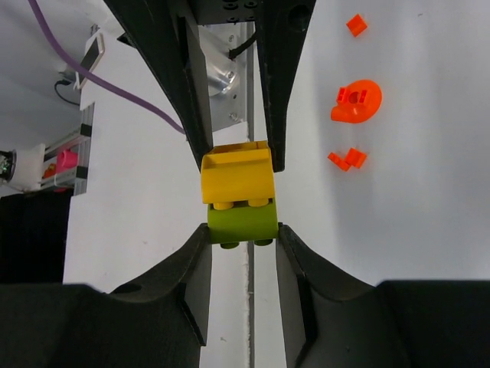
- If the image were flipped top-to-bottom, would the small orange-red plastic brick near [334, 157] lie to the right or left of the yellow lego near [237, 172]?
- right
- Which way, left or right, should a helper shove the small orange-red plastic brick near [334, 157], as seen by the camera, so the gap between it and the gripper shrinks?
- left
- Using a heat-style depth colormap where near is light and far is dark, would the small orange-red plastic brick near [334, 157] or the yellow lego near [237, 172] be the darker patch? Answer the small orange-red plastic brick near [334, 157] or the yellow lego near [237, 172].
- the small orange-red plastic brick
